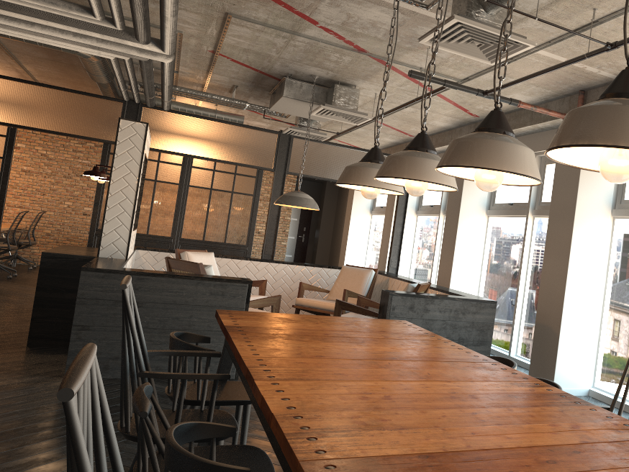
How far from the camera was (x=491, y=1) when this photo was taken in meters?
3.37

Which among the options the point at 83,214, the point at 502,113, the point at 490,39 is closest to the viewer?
the point at 502,113

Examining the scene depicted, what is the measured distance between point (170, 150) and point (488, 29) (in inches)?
254

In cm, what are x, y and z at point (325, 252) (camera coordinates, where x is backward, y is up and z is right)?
(-1643, -42, 32)

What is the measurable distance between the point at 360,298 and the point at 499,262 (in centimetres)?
211

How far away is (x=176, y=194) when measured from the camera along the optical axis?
412 inches

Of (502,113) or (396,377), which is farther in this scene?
(396,377)

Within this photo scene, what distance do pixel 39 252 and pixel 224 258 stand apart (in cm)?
619

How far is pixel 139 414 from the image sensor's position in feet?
6.73

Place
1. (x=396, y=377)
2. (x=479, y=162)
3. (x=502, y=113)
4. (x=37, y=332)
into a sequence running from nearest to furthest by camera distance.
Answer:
(x=479, y=162) → (x=502, y=113) → (x=396, y=377) → (x=37, y=332)

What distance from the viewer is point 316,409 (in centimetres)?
184

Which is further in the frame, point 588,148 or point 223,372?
point 223,372

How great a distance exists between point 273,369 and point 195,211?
27.6ft

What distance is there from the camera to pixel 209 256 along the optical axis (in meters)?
8.07

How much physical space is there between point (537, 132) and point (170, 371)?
5.38 m

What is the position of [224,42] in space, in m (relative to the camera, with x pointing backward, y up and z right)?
(-6.72, 1.98, -0.87)

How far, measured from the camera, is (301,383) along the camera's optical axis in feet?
7.03

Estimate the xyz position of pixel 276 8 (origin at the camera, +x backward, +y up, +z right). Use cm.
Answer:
(-533, 189, -29)

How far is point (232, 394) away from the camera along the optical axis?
3.21 meters

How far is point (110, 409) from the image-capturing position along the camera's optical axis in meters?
4.50

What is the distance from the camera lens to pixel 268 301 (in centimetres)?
623

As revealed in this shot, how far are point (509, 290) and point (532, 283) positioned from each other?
1.83 ft

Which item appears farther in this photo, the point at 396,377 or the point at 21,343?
the point at 21,343
